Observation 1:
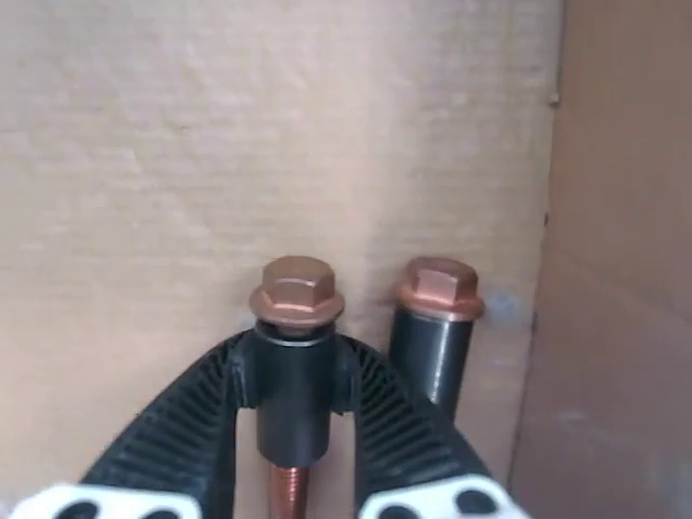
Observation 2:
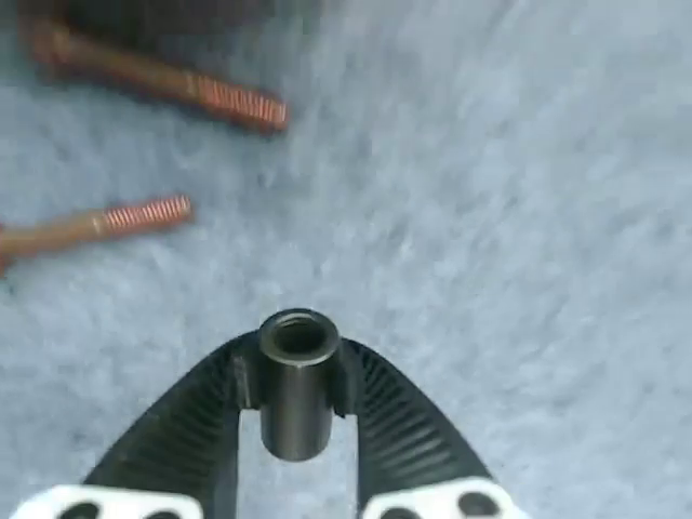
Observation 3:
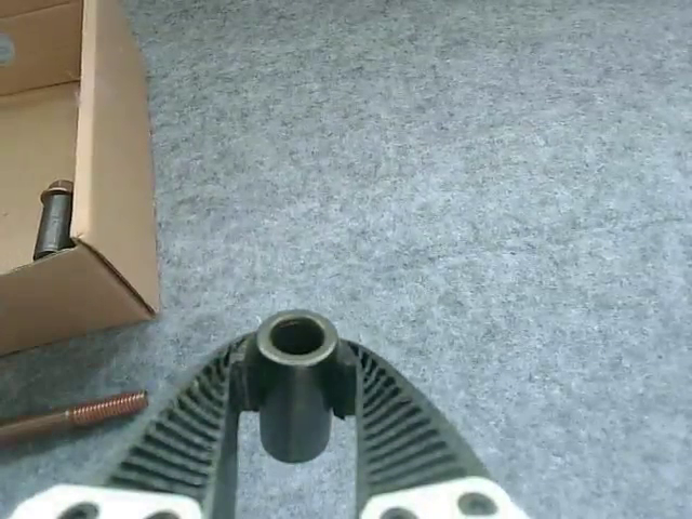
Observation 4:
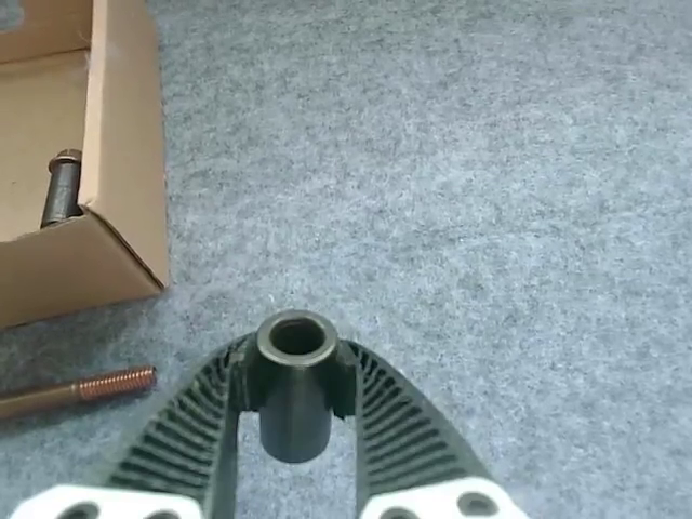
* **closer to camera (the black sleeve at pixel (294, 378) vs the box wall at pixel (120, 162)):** the black sleeve
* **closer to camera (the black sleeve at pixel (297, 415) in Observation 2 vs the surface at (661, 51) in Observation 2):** the black sleeve at pixel (297, 415) in Observation 2
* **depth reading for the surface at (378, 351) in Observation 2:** 7.0 inches
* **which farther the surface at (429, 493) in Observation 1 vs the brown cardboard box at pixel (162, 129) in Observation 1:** the brown cardboard box at pixel (162, 129) in Observation 1
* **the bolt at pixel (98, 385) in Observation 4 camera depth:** 7.3 inches
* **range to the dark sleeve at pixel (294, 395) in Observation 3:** 4.3 inches
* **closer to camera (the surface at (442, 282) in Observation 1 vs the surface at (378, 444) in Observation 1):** the surface at (378, 444) in Observation 1
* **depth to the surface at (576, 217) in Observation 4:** 8.3 inches
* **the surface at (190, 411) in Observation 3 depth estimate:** 3.7 inches
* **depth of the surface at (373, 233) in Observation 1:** 5.1 inches
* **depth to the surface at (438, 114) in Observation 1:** 4.8 inches
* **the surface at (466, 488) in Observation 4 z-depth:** 3.0 inches
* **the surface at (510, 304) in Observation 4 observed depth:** 7.7 inches
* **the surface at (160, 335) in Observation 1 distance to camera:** 5.4 inches
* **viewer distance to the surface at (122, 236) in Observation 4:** 6.9 inches
